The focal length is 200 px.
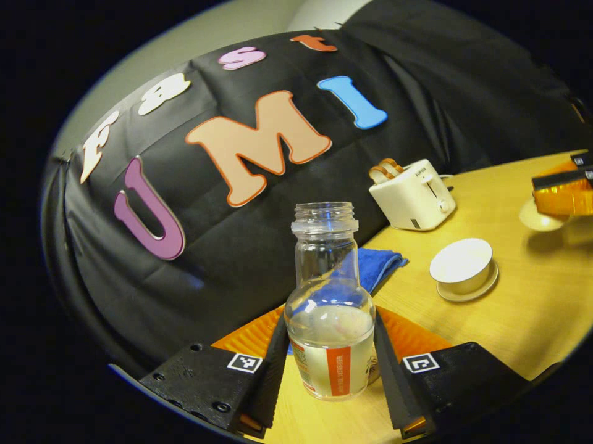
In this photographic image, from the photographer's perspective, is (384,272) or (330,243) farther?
(384,272)

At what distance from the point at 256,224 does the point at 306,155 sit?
0.853ft

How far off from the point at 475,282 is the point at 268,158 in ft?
1.81

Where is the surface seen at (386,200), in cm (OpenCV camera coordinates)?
(24.3, -6.9, 49.2)

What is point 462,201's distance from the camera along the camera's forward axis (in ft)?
1.29

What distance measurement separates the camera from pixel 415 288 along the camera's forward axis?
0.898ft

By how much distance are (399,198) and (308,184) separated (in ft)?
0.82

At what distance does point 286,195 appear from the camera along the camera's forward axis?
543 millimetres

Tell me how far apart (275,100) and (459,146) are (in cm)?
81.0

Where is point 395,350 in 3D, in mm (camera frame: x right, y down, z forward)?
(47, 77, 73)

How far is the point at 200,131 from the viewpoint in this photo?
0.50 meters

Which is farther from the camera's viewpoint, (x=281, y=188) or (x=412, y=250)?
(x=281, y=188)

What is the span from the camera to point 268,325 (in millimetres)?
113

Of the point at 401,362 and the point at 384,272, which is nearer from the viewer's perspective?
the point at 401,362

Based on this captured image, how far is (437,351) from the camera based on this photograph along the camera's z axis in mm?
56

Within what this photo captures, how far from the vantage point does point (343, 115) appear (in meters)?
0.54

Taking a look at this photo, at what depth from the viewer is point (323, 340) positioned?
94 mm
